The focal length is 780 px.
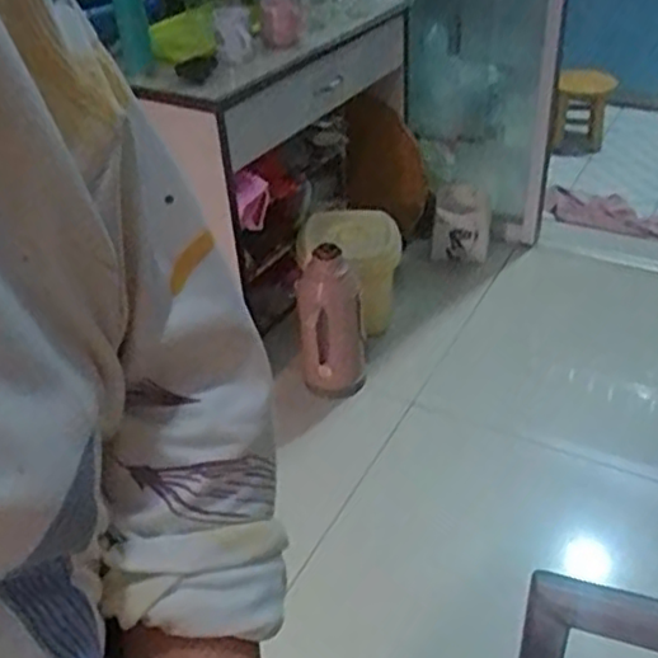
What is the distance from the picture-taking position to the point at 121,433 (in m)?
0.340

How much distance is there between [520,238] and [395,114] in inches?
21.63

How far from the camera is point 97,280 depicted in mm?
280

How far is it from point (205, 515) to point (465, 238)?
1856 millimetres

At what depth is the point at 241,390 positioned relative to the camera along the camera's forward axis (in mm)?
335

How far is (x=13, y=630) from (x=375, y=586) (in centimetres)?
198.2

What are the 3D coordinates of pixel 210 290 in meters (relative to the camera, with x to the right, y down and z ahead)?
(-0.049, -0.016, 0.323)

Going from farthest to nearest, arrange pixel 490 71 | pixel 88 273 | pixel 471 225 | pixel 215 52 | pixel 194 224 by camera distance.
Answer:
1. pixel 471 225
2. pixel 490 71
3. pixel 215 52
4. pixel 194 224
5. pixel 88 273

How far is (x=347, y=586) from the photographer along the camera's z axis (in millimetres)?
2207

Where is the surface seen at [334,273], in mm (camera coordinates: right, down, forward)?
(12, -119, 1686)

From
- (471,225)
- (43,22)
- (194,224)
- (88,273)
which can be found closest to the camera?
(43,22)

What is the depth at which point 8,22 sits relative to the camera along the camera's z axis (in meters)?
0.233

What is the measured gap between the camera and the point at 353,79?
175.4 cm

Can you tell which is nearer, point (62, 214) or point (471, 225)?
point (62, 214)

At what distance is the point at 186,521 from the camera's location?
0.332 meters

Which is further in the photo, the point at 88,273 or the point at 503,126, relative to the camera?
the point at 503,126

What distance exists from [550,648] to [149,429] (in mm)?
312

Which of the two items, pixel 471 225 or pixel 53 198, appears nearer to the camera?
pixel 53 198

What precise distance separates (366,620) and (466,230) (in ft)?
3.660

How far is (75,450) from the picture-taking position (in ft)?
0.911

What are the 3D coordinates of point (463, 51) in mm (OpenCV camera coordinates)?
(331, -686, 1928)

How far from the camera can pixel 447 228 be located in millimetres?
2103

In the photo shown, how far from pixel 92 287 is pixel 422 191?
1857 millimetres
